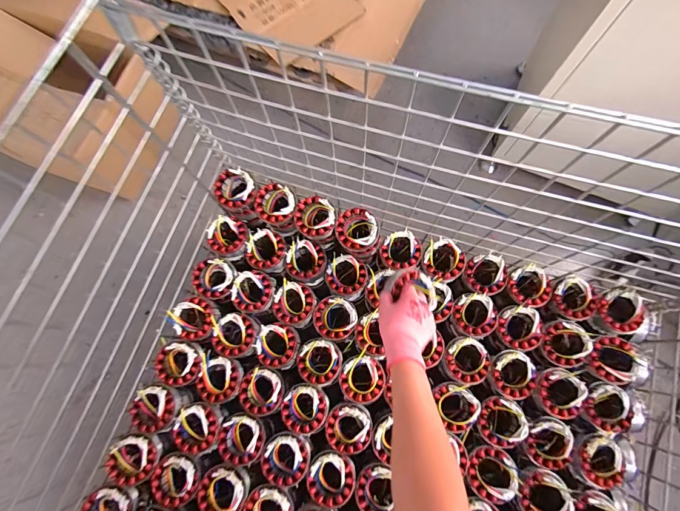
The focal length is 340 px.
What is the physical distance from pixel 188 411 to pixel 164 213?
367 millimetres

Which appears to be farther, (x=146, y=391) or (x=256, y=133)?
(x=146, y=391)

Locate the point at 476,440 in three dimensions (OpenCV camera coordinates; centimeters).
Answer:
(27.6, 37.3, 68.4)

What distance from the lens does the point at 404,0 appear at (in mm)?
1105

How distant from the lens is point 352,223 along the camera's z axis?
0.713 meters

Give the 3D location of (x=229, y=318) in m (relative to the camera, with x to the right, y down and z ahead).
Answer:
(-0.221, 0.125, 0.677)

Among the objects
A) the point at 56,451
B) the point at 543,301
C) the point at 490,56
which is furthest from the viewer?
the point at 490,56

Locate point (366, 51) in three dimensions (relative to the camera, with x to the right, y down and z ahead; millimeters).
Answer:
(82, -630, 1051)

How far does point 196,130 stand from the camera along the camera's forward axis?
585mm

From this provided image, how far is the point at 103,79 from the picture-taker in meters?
0.398

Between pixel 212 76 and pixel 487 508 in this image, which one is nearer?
pixel 212 76

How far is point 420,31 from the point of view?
133.7cm

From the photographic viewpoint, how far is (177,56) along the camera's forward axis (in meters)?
0.425

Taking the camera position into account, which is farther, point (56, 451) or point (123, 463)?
point (123, 463)

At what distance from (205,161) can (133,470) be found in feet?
1.946

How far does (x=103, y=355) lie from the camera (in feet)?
1.759

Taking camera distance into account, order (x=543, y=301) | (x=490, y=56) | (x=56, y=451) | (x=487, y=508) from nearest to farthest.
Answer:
(x=56, y=451), (x=487, y=508), (x=543, y=301), (x=490, y=56)

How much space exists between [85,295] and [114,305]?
2.44 inches

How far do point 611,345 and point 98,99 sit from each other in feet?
3.032

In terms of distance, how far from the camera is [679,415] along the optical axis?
587 mm

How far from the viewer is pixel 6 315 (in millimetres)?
380

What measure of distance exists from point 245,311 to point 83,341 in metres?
0.270

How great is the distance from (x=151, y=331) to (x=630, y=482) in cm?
92.8
